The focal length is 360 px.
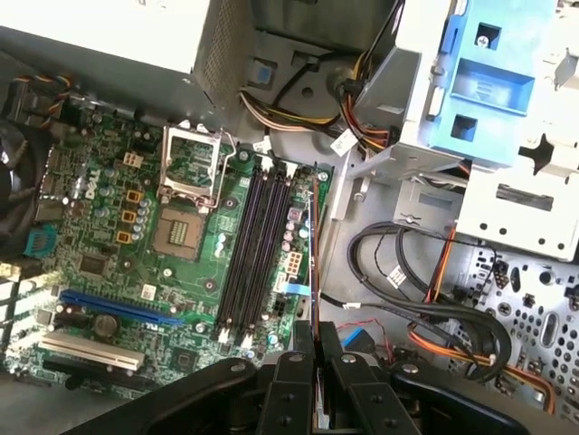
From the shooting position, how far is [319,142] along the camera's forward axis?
325 mm

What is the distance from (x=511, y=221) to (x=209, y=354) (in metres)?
0.262

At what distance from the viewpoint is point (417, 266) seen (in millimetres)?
331

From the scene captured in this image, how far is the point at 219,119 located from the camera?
259 mm

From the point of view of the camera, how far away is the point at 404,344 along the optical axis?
314mm

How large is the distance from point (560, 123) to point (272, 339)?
0.830ft

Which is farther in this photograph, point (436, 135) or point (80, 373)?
point (80, 373)

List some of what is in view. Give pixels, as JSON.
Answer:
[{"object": "ram", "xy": [314, 263]}]

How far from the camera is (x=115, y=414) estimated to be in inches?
3.12

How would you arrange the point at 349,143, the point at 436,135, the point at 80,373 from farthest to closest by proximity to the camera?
the point at 80,373 > the point at 349,143 > the point at 436,135

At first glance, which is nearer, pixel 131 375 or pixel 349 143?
pixel 349 143

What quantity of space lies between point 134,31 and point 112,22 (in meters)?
0.011

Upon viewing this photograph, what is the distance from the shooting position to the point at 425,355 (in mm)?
321

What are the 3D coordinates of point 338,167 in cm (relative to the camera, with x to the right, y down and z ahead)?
(4.4, -4.9, 32.5)

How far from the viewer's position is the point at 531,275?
256mm

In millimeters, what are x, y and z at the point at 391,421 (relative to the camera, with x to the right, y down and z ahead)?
(22, 44, 77)

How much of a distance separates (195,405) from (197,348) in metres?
0.249

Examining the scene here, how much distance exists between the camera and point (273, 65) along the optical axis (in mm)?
322
